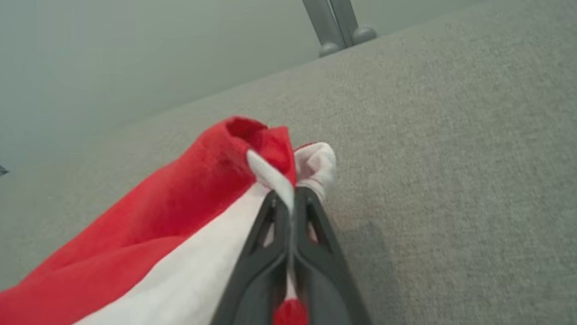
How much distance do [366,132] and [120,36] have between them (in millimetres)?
574

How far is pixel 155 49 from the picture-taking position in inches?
25.65

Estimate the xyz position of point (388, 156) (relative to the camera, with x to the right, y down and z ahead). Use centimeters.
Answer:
(5.7, -0.3, 21.0)

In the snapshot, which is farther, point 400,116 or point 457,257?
point 400,116

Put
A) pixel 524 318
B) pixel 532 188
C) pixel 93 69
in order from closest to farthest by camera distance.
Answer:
pixel 524 318
pixel 532 188
pixel 93 69

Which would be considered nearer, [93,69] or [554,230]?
[554,230]

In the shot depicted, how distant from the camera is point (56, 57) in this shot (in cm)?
67.7

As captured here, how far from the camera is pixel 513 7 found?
268 mm

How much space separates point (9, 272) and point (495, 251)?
1.176 ft

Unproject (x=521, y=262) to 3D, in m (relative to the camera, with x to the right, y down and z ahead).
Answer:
(0.092, 0.039, 0.145)

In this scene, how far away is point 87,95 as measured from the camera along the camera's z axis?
0.730m

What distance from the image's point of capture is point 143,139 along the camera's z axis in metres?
0.365

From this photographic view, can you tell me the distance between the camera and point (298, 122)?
26.9 centimetres

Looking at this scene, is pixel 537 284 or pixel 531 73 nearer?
pixel 537 284

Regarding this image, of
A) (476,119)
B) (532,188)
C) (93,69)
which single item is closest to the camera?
(532,188)

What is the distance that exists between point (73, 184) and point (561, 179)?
0.395 m

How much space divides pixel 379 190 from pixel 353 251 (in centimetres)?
3.8

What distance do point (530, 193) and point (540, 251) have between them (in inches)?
1.13

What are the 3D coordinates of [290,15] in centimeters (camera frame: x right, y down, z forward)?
(0.4, -23.6, 59.1)

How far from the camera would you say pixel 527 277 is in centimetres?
14.0

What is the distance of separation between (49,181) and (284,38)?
413 millimetres

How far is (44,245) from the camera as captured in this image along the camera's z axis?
302mm

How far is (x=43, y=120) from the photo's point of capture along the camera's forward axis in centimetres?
78.3
